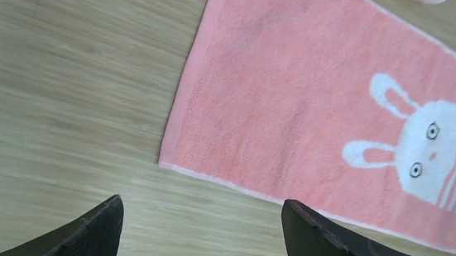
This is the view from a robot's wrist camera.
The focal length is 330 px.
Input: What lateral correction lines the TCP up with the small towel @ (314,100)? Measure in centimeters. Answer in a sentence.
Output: The lateral move that lines the hand up with the small towel @ (314,100) is 11.5 centimeters to the right.
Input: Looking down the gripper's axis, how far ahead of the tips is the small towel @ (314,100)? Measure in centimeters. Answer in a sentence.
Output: The approach-axis offset between the TCP and the small towel @ (314,100) is 19.5 centimeters.
